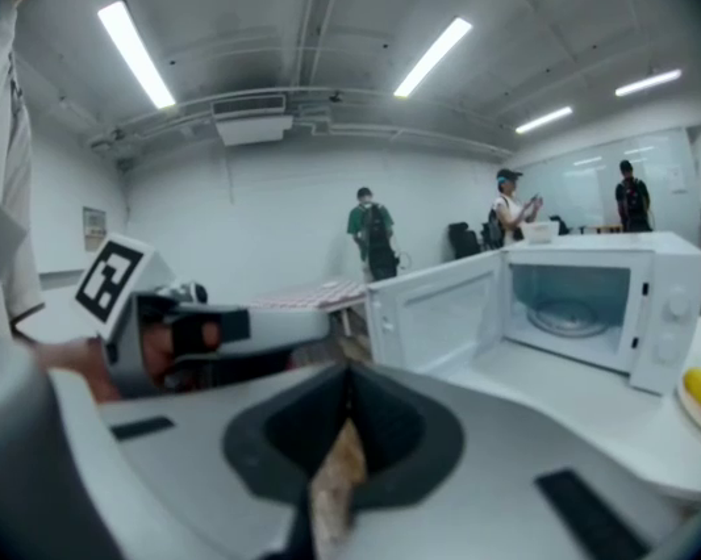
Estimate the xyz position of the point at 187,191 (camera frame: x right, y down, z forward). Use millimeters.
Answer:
(-2468, -1300, 2297)

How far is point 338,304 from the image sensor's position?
1.304 meters

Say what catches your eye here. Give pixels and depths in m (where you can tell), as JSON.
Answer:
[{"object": "microwave", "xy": [592, 297]}, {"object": "door", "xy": [435, 310], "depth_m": 0.374}]

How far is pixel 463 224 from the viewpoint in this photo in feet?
9.901

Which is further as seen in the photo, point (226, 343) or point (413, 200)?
point (413, 200)

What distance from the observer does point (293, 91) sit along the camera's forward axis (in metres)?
1.964

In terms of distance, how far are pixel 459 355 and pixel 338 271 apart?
9.121 feet

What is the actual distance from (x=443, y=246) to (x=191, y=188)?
4536 millimetres

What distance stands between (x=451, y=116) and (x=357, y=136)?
7.741ft

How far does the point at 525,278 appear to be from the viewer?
19.53 inches

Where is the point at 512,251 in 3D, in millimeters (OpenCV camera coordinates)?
(390, -62, 396)

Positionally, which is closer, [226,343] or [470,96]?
[226,343]

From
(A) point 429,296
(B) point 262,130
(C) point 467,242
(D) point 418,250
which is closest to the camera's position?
(A) point 429,296

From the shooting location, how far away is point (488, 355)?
0.434 m

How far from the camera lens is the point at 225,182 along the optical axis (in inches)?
96.97

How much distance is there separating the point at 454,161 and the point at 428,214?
64.98 inches

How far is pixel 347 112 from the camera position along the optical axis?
2701 millimetres

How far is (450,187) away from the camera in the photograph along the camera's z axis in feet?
12.057
